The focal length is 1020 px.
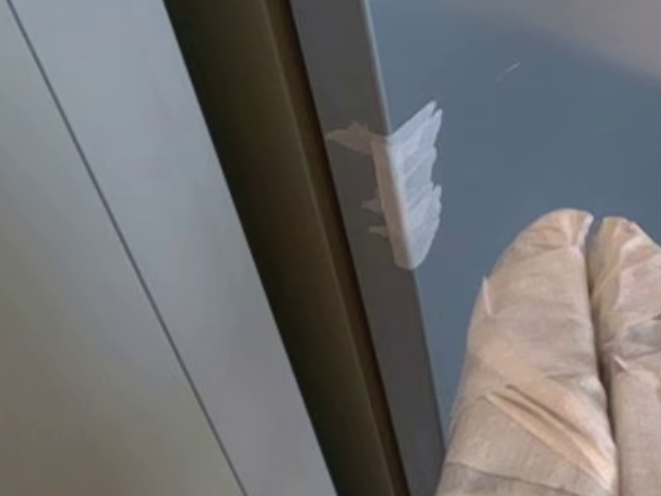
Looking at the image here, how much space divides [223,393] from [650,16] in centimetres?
39.3

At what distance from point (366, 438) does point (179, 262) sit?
0.260 metres

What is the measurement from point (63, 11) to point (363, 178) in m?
0.171

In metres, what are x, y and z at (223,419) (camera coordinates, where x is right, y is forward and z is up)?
(-0.063, 0.632, -0.103)

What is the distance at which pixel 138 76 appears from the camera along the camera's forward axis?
0.486 m

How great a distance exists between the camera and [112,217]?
50.3 cm

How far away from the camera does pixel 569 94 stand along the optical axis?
0.653 m

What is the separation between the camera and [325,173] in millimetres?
576

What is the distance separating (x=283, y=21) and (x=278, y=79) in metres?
0.031

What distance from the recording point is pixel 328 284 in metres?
0.637

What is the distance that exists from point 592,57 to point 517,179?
0.336 ft

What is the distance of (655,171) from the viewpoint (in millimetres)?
854

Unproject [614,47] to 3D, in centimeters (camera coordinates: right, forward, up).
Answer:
(19.1, 68.8, 13.6)

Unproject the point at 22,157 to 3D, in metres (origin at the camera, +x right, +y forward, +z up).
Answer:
(-0.124, 0.451, 0.036)

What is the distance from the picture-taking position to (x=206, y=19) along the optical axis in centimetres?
52.3

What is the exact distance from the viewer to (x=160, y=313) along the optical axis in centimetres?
55.5

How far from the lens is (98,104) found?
47.3 cm
